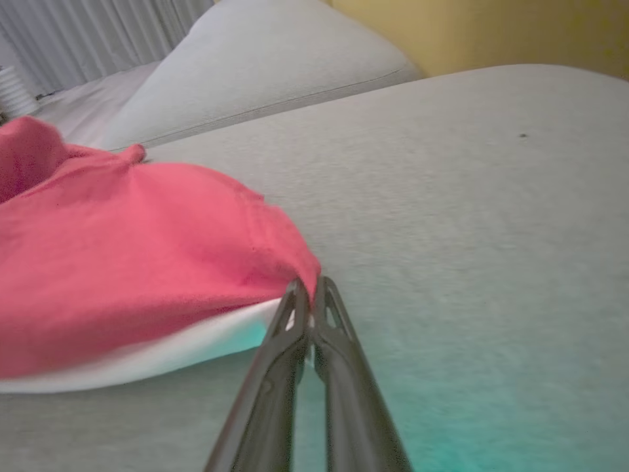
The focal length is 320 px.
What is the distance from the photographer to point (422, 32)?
54.3 cm

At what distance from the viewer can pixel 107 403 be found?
0.399ft

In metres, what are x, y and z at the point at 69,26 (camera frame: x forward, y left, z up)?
(2.949, 2.235, 1.918)

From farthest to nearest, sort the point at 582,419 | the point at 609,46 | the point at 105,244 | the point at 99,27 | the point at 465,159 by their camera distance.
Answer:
1. the point at 99,27
2. the point at 609,46
3. the point at 465,159
4. the point at 105,244
5. the point at 582,419

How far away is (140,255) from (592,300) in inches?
7.68

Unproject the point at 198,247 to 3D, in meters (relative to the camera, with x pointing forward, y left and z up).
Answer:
(0.150, 0.054, -0.005)

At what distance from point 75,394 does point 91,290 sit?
0.146 ft

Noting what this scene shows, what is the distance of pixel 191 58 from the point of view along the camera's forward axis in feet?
2.39

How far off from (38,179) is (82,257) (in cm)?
10.3

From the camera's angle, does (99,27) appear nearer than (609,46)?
No

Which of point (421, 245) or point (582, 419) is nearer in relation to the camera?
point (582, 419)

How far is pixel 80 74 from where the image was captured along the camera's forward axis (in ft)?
10.43

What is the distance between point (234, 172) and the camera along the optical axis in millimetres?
239

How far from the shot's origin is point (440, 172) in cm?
19.5

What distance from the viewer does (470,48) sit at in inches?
18.57

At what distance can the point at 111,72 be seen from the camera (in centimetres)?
322.1

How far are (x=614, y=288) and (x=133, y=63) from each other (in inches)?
157.40

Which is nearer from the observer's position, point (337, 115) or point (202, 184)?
point (202, 184)

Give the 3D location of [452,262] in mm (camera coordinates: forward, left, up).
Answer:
(145, -61, -12)

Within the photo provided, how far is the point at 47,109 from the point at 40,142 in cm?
337.1

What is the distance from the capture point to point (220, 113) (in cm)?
50.8

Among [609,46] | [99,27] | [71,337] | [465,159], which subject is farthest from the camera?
[99,27]

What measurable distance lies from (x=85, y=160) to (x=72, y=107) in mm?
3017
